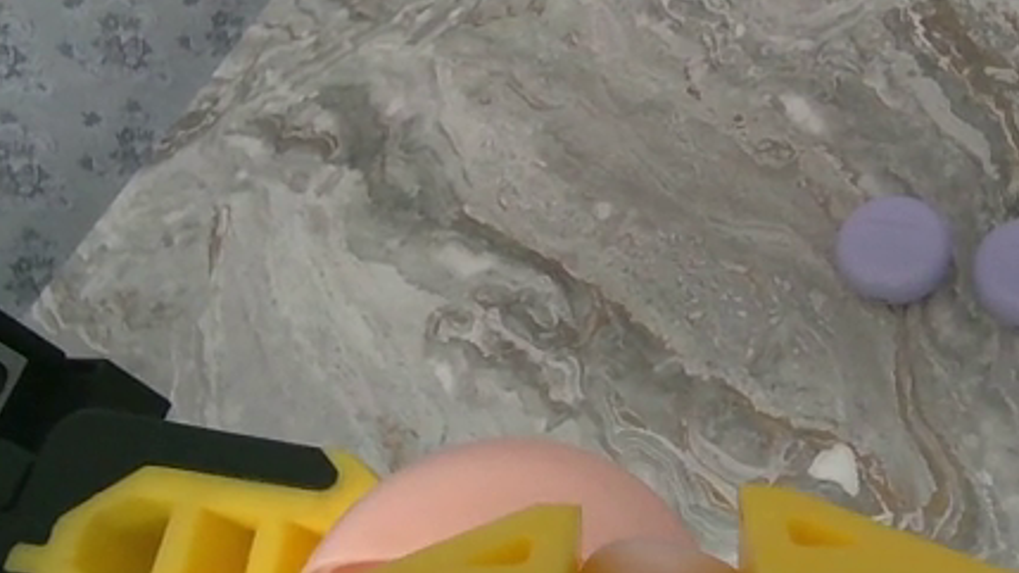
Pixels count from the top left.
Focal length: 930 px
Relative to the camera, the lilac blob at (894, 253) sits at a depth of 15.7 inches.
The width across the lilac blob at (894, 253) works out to 1.9 inches.
